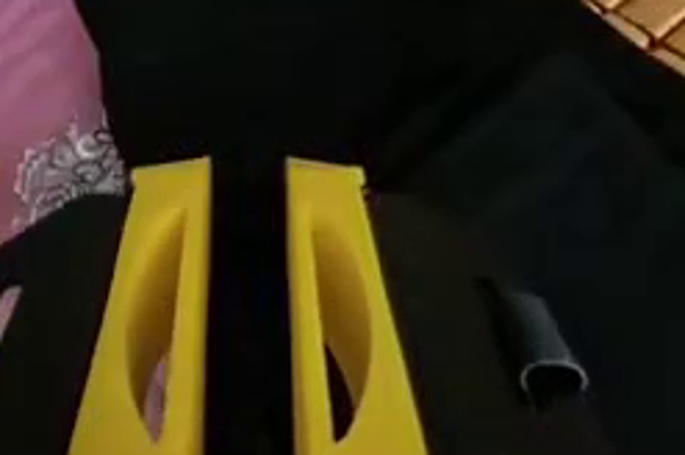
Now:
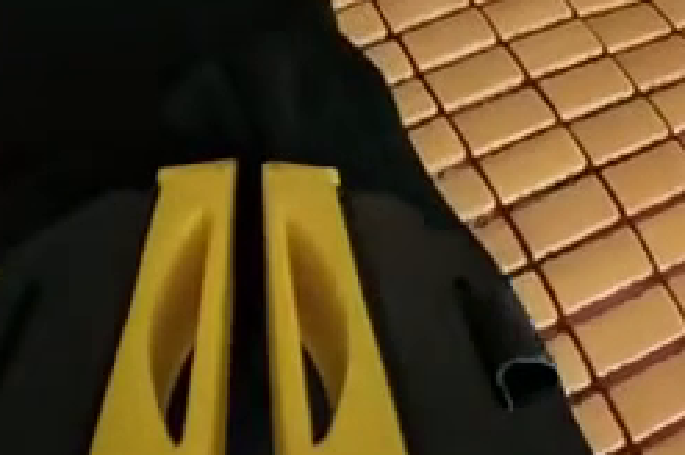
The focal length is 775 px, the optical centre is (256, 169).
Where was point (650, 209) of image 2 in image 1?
out of view
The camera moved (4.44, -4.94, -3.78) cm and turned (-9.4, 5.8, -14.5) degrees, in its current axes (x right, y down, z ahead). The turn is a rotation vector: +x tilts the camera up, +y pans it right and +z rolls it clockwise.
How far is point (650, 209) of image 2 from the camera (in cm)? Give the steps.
Same point in image 1: out of view, so can't triangulate
Estimated depth ≈ 27.5 cm
